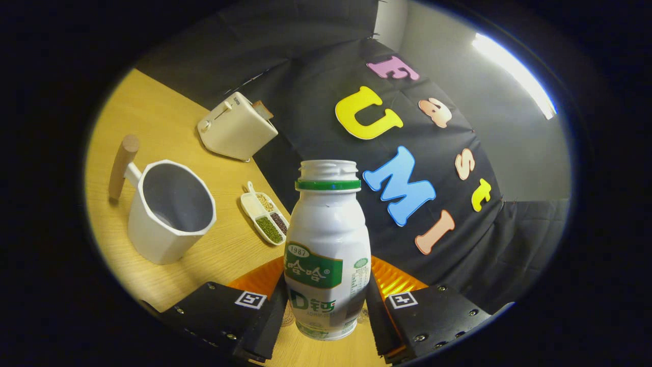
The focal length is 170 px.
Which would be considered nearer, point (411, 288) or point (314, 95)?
point (411, 288)

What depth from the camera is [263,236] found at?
12.79 inches

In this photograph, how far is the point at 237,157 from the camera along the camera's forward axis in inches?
18.23

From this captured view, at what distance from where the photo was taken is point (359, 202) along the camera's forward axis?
73.5cm

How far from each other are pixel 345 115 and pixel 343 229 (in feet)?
2.50

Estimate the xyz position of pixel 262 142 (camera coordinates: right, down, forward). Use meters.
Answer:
(-0.211, -0.173, 0.485)

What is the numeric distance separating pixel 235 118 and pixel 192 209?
1.039 feet

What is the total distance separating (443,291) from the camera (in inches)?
2.37

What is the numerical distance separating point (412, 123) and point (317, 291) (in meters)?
0.90

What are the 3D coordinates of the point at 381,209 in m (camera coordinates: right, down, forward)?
(0.243, 0.103, 0.735)

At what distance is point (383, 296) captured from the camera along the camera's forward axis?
0.07 m

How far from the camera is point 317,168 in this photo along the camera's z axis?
0.09 metres

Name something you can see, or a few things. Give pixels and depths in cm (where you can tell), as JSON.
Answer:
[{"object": "pale wood-grain table", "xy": [153, 122]}, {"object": "orange ribbed coaster", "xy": [395, 278], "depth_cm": 9.5}, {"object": "wooden peg handle", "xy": [124, 167]}, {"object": "cream boxy toaster", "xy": [237, 127], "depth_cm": 34.1}]

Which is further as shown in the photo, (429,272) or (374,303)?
(429,272)

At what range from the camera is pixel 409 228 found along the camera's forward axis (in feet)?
2.42

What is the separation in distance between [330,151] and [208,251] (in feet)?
2.12

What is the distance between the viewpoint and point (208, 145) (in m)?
0.33
